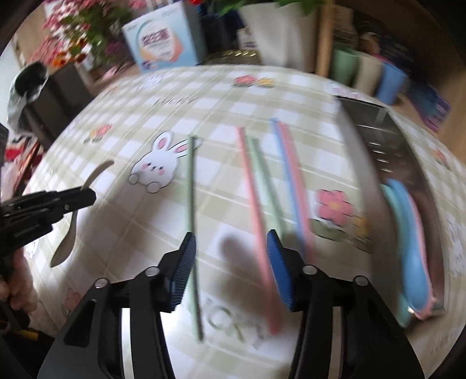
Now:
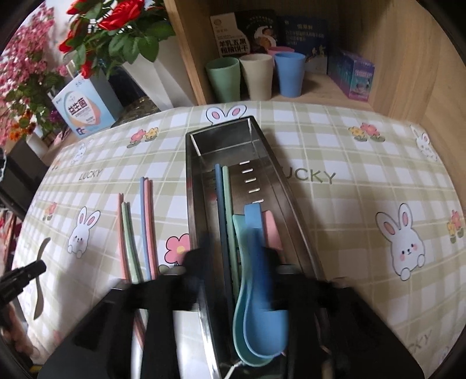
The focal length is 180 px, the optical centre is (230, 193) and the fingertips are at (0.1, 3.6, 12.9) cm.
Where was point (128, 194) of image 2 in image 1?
[251, 130]
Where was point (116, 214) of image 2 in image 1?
[235, 147]
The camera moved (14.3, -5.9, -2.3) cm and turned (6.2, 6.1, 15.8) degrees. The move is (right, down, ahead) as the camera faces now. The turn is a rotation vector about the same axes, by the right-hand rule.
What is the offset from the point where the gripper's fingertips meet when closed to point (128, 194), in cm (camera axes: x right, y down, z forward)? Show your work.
Same point in image 1: (251, 130)
Lens distortion: too large to triangulate
Depth ≈ 25.0 cm
Right of the camera ≈ -15.9 cm
Down from the camera ≈ 0.1 cm
Offset = (right, down, depth) - fingertips = (-15.9, 0.1, 25.0) - (0.1, 3.6, 12.9) = (-16.0, -3.5, 12.1) cm
Is that point where the fingertips would close? no
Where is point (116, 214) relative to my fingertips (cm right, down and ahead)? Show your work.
Same point in image 1: (235, 147)
Lens distortion: too large to triangulate
Depth ≈ 23.2 cm
Right of the camera ≈ -17.0 cm
Down from the camera ≈ 3.1 cm
Offset = (right, down, depth) - fingertips = (-17.0, 3.1, 23.2) - (0.1, 3.6, 12.9) = (-17.1, -0.5, 10.3) cm
Is that point where the fingertips would close? no
